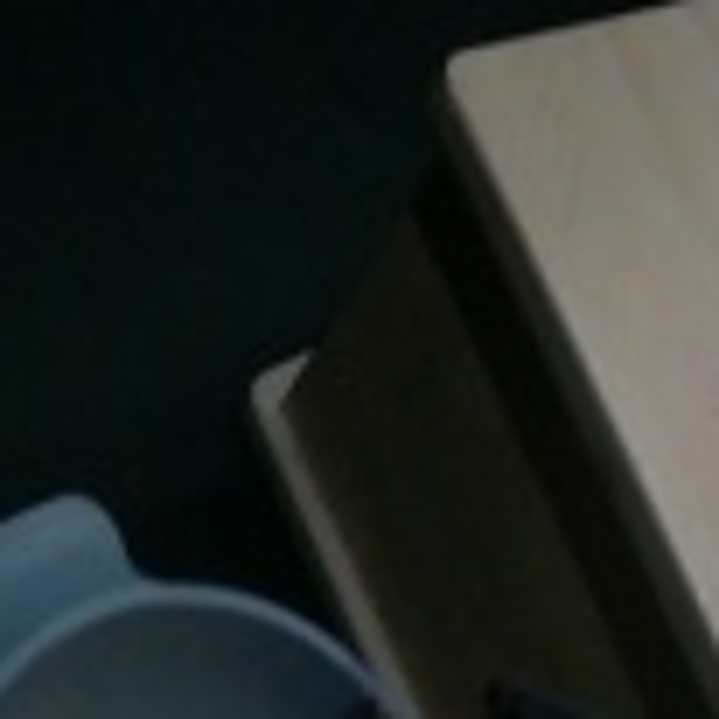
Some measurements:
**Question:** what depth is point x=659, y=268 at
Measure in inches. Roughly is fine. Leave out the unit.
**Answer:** 9

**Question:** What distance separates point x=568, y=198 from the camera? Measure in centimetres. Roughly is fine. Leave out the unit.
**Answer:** 23

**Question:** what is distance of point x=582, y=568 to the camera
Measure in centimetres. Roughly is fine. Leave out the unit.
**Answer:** 23

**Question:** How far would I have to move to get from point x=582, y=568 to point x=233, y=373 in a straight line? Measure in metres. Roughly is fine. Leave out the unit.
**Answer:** 0.12

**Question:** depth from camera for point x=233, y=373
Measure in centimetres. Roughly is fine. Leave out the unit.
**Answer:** 31

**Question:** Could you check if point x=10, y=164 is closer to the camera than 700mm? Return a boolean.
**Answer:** True

